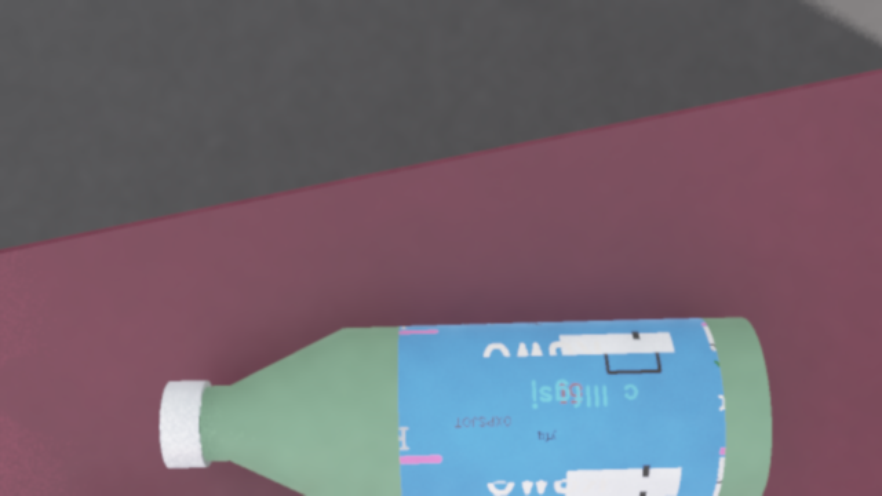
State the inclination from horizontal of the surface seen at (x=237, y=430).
about 26°
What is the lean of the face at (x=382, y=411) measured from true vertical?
about 83°
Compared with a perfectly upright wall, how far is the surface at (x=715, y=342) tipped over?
about 41°
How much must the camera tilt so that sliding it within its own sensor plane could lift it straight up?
about 86°
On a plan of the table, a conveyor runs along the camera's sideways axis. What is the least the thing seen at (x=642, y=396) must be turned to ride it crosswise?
about 89°
